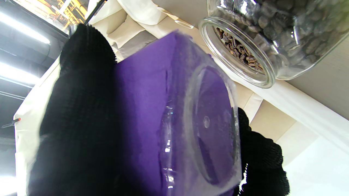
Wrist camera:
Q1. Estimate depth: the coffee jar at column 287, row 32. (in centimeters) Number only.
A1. 10.2

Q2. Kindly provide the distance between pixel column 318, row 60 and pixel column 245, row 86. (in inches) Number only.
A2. 12.9

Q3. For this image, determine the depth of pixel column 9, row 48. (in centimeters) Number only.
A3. 254.4

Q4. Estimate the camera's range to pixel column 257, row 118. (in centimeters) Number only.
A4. 40.0

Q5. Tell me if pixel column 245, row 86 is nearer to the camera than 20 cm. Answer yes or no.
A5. No.

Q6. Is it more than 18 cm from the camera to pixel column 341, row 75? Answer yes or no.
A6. Yes.

